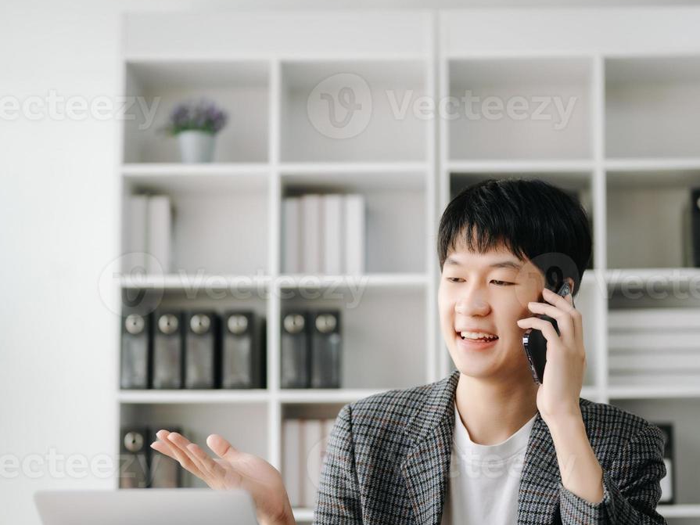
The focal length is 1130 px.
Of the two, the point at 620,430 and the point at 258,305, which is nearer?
the point at 620,430

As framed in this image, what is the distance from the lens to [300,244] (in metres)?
3.49

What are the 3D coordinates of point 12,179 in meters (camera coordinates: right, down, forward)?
(-1.12, -0.27, 3.83)

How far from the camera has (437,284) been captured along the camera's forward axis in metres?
3.38

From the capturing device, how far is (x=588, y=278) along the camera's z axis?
11.1 feet

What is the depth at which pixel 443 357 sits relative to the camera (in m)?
3.37

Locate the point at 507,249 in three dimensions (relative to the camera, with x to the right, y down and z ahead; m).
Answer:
(0.25, -0.02, 1.75)

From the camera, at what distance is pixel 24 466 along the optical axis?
3.67 metres

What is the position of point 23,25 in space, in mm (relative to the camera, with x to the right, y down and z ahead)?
(-1108, -803, 3925)

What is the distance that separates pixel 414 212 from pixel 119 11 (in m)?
1.23

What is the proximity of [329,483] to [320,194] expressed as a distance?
202cm

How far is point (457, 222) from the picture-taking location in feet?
5.94

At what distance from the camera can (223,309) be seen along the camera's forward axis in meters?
3.66

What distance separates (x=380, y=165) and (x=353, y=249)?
268 mm

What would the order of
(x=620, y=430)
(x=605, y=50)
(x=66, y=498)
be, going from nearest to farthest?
(x=66, y=498), (x=620, y=430), (x=605, y=50)

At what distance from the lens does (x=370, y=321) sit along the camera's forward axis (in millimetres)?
3697

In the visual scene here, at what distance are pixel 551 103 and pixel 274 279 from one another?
113 centimetres

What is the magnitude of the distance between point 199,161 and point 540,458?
2.14m

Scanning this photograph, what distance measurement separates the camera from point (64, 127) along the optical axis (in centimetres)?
386

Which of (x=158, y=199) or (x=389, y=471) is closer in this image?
(x=389, y=471)

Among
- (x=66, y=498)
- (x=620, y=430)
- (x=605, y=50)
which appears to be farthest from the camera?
(x=605, y=50)

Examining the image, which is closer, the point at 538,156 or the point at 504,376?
the point at 504,376

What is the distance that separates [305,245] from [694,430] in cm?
137
